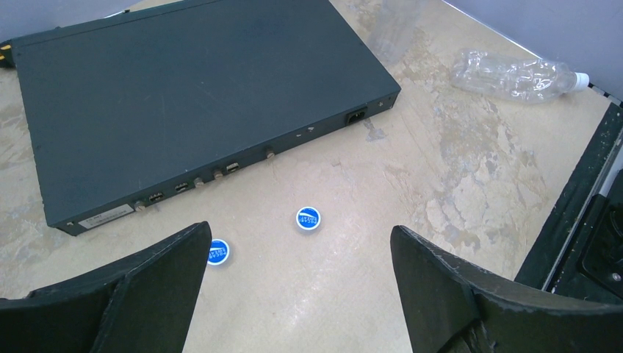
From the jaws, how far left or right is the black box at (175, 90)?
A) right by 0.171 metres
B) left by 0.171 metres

B

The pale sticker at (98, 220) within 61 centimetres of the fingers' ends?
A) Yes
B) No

A

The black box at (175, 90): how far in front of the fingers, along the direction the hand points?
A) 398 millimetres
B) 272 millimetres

B

